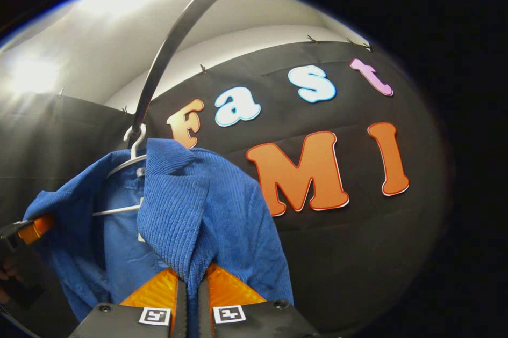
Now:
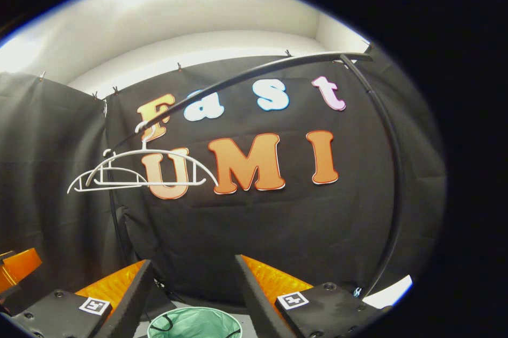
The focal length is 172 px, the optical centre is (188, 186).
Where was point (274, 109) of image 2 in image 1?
[321, 100]
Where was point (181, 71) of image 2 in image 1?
[206, 73]
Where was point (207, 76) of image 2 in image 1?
[234, 74]
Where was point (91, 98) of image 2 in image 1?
[120, 113]
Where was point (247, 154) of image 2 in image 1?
[297, 162]
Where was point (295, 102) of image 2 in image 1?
[343, 89]
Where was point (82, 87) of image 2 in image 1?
[114, 105]
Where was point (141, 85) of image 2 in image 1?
[168, 94]
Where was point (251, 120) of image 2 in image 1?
[295, 117]
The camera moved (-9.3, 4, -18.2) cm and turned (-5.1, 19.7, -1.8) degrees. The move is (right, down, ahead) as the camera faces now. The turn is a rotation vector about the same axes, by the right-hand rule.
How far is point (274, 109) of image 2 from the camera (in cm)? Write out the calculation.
In image 1: (321, 100)
Lens distortion: too large to triangulate
Estimated depth ≈ 75.5 cm
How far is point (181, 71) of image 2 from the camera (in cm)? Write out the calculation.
In image 1: (206, 73)
Lens distortion: too large to triangulate
Estimated depth ≈ 94.6 cm
